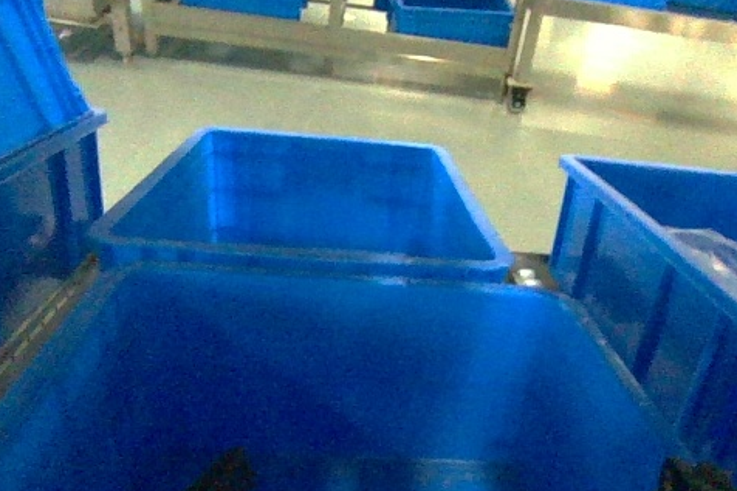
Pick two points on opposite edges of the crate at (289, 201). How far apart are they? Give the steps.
Physical size ≈ 31.8 cm
Edges: (127, 195), (480, 210)
Apparent size = √((480 − 127)² + (210 − 195)²) = 353 px
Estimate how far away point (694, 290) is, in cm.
54.5
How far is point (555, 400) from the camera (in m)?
0.434
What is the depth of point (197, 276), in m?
0.419
